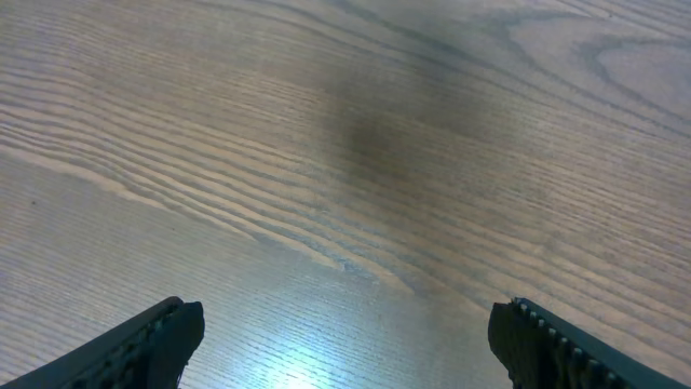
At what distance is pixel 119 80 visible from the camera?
324 millimetres

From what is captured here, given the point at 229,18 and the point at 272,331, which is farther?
the point at 229,18

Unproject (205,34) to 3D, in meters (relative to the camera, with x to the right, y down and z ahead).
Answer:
(-0.135, -0.152, 0.330)

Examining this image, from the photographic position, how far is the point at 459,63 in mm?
318

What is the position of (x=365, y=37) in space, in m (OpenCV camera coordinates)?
(0.016, -0.146, 0.325)

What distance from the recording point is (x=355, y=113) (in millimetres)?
312

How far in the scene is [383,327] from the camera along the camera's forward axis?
0.280m

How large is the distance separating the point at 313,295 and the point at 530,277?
17.7 centimetres

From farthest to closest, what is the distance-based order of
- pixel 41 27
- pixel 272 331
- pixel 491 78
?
1. pixel 41 27
2. pixel 491 78
3. pixel 272 331

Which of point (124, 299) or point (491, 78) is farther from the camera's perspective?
point (491, 78)

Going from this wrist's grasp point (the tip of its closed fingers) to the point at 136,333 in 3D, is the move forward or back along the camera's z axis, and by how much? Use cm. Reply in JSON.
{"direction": "back", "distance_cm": 2.3}

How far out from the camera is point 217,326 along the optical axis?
284 millimetres

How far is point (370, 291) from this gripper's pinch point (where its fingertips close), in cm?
19.6

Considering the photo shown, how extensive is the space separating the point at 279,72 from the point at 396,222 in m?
0.172

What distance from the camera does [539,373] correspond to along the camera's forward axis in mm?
80

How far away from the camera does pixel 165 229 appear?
0.298 meters

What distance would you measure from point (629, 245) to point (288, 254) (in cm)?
28.2

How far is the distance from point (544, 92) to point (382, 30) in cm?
15.6

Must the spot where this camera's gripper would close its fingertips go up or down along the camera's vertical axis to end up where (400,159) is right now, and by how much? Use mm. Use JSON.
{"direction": "up", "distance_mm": 64}

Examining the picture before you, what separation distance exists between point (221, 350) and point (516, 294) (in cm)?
24.2

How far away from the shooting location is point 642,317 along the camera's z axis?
0.906 feet

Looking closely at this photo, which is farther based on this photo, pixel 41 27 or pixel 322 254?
pixel 41 27

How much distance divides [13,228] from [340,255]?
28.6 cm

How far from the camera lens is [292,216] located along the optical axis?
297 millimetres

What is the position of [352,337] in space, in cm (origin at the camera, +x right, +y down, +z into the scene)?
(0.4, 11.4, 27.9)

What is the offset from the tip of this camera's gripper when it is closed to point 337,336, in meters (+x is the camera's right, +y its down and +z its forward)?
(-0.007, 0.079, 0.185)

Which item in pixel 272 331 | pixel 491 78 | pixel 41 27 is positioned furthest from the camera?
pixel 41 27
